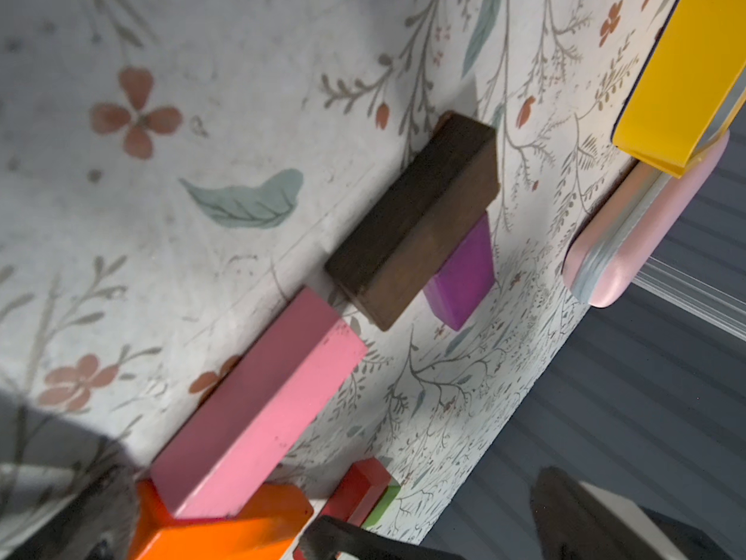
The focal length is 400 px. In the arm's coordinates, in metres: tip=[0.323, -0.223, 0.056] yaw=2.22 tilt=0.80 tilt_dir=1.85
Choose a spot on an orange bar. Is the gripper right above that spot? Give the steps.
Orange bar: at (185, 556)
Going straight down, the gripper lands at: (280, 420)
Offset right in the picture ~ -0.034 m
Offset up in the picture ~ -0.025 m
Picture right, in the arm's axes = (cos(yaw), sin(yaw)) = (cos(2.22), sin(2.22)) = (-0.605, 0.797)
Picture up, in the arm's axes = (-sin(yaw), cos(yaw)) = (-0.797, -0.605)
Move = offset right * picture right + offset up * picture up = -0.034 * (-0.605, 0.797) + (-0.025) * (-0.797, -0.605) = (0.040, -0.012) m
New position = tip + move = (0.323, -0.223) + (0.040, -0.012) = (0.363, -0.235) m
Length of the move = sqrt(0.040**2 + (-0.012)**2) = 0.042 m
Lined up (within 0.02 m)? 0.042 >= 0.02, so no
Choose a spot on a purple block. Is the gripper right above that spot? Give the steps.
Purple block: at (456, 290)
Going straight down, the gripper lands at: (280, 420)
Offset right in the picture ~ 0.082 m
Offset up in the picture ~ -0.011 m, after correcting for the viewing angle (in raw pixels, the point is above the landing spot)
Picture right, in the arm's axes = (cos(yaw), sin(yaw)) = (cos(2.22), sin(2.22)) = (-0.605, 0.797)
Picture up, in the arm's axes = (-sin(yaw), cos(yaw)) = (-0.797, -0.605)
Move = offset right * picture right + offset up * picture up = 0.082 * (-0.605, 0.797) + (-0.011) * (-0.797, -0.605) = (-0.041, 0.072) m
New position = tip + move = (0.323, -0.223) + (-0.041, 0.072) = (0.282, -0.151) m
Length of the move = sqrt((-0.041)**2 + 0.072**2) = 0.083 m
Lined up (within 0.02 m)? 0.083 >= 0.02, so no
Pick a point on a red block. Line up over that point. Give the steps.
Red block: at (352, 502)
Going straight down, the gripper lands at: (280, 420)
Offset right in the picture ~ 0.034 m
Offset up in the picture ~ -0.131 m
Picture right, in the arm's axes = (cos(yaw), sin(yaw)) = (cos(2.22), sin(2.22)) = (-0.605, 0.797)
Picture up, in the arm's axes = (-sin(yaw), cos(yaw)) = (-0.797, -0.605)
Move = offset right * picture right + offset up * picture up = 0.034 * (-0.605, 0.797) + (-0.131) * (-0.797, -0.605) = (0.084, 0.106) m
New position = tip + move = (0.323, -0.223) + (0.084, 0.106) = (0.407, -0.117) m
Length of the move = sqrt(0.084**2 + 0.106**2) = 0.135 m
Lined up to begin with (within 0.02 m)? 0.135 >= 0.02, so no
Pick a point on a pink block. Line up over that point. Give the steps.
Pink block: at (217, 459)
Going straight down, the gripper lands at: (280, 420)
Offset right in the picture ~ -0.017 m
Offset up in the picture ~ 0.002 m
Picture right, in the arm's axes = (cos(yaw), sin(yaw)) = (cos(2.22), sin(2.22)) = (-0.605, 0.797)
Picture up, in the arm's axes = (-sin(yaw), cos(yaw)) = (-0.797, -0.605)
Move = offset right * picture right + offset up * picture up = -0.017 * (-0.605, 0.797) + 0.002 * (-0.797, -0.605) = (0.009, -0.015) m
New position = tip + move = (0.323, -0.223) + (0.009, -0.015) = (0.332, -0.238) m
Length of the move = sqrt(0.009**2 + (-0.015)**2) = 0.017 m
Lined up to begin with (within 0.02 m)? 0.017 < 0.02, so yes
